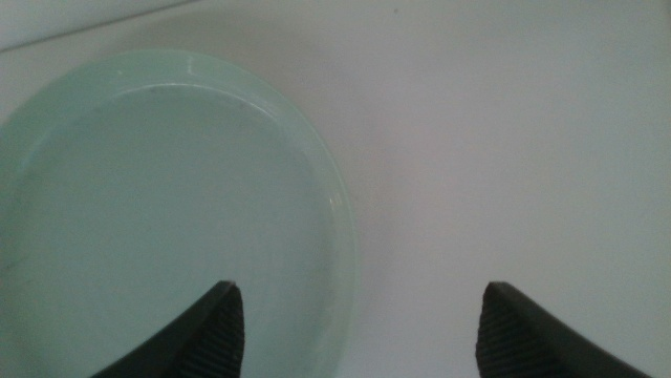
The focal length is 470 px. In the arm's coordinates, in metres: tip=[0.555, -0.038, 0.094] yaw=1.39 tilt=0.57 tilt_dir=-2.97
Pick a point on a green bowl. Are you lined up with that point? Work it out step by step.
Green bowl: at (158, 211)
Spot straight below the gripper: (392, 299)
Gap right in the image ~ -0.106 m
Gap up in the image ~ 0.037 m
Image right, in the arm's axes = (cos(yaw), sin(yaw)) = (cos(1.39), sin(1.39)) = (0.180, 0.984)
Image up, in the arm's axes = (-sin(yaw), cos(yaw)) = (-0.984, 0.180)
Move = gap right * image right + gap up * image up = -0.106 * (0.180, 0.984) + 0.037 * (-0.984, 0.180) = (-0.055, -0.098) m
Target = tip + move = (0.555, -0.038) + (-0.055, -0.098) = (0.500, -0.136) m
Distance to move = sqrt((-0.055)**2 + (-0.098)**2) = 0.112 m
Lined up (within 0.02 m)? 0.112 >= 0.02, so no
